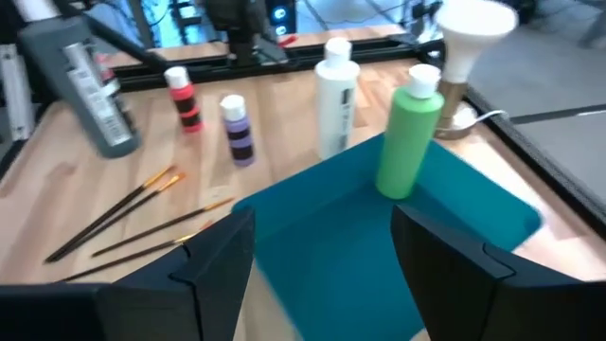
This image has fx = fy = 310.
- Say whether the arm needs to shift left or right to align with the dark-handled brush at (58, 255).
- Left.
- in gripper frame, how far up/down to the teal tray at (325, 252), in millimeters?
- 153 mm down.
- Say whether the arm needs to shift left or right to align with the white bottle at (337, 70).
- Right.
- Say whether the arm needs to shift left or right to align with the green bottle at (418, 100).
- Right.
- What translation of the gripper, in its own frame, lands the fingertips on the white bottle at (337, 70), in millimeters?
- 30 mm right / 36 mm up / 270 mm forward.
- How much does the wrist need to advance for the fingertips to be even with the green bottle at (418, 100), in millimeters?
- 209 mm.
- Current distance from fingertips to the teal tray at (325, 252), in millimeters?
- 246 mm.
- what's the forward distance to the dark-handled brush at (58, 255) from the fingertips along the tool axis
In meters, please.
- 0.187 m.
